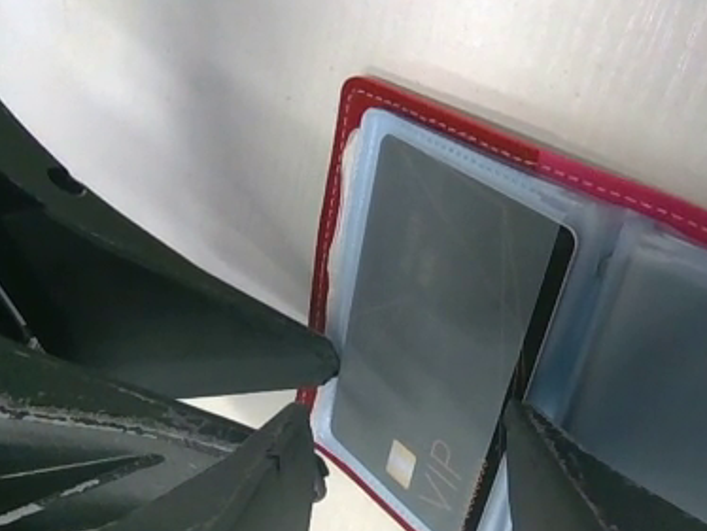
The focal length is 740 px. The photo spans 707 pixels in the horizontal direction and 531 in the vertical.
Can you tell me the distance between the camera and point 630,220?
0.130 meters

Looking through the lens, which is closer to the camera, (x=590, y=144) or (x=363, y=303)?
(x=590, y=144)

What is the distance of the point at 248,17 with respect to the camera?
212 millimetres

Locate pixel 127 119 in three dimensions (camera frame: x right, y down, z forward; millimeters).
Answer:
(-79, -50, 272)

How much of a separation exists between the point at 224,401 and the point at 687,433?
16.4 centimetres

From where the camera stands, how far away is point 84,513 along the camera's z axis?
0.155 m

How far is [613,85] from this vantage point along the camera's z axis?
0.134 meters

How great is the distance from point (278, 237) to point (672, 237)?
11.9cm

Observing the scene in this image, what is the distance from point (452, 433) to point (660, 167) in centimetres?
7.3

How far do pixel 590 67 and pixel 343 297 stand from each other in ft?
0.269

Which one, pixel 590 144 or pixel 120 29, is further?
pixel 120 29

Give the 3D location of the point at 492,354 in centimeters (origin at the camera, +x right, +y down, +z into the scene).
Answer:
(2.9, 1.9, 15.2)

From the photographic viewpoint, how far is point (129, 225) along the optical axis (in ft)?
0.614

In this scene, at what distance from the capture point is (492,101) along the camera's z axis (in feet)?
0.506

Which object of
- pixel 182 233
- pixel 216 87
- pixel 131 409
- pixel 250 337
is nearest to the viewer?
pixel 131 409

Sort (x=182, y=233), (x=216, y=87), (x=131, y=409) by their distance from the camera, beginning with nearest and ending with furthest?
(x=131, y=409), (x=216, y=87), (x=182, y=233)

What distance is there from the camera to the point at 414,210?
6.48 inches

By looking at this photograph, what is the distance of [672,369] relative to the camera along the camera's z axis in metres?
0.123

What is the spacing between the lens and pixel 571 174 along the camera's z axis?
140 mm

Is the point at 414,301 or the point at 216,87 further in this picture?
the point at 216,87

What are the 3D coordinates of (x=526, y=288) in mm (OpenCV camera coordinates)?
(34, 5, 144)

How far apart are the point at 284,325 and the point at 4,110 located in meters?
0.082

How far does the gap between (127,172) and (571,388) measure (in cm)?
19.5
